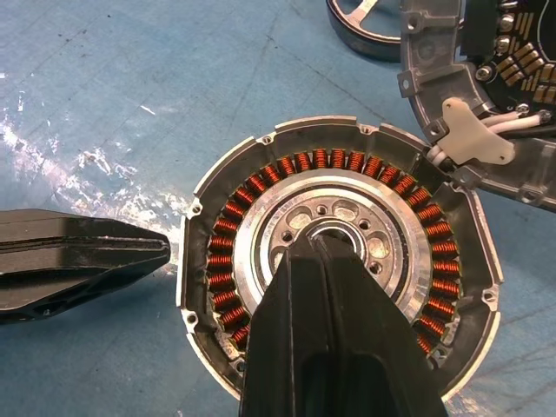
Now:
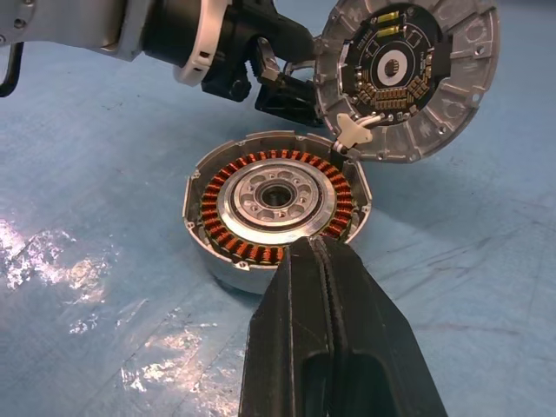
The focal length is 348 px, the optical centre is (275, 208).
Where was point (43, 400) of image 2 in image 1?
out of view
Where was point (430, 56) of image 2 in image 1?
out of view
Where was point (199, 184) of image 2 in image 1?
[201, 221]
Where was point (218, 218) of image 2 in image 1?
[235, 293]
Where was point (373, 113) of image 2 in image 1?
[524, 106]
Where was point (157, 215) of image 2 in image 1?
hidden
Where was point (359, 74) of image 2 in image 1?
[507, 20]
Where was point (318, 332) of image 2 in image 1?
on the gripper
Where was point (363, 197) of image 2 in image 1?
[482, 265]
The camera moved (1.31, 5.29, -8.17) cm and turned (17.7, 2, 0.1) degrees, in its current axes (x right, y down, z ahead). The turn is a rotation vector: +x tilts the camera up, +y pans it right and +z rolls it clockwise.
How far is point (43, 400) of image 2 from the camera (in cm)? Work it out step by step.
Match in image 1: out of view, so can't triangulate
Estimated depth ≈ 15.0 cm
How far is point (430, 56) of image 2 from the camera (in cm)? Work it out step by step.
Match in image 1: out of view, so can't triangulate
Estimated depth ≈ 15.6 cm
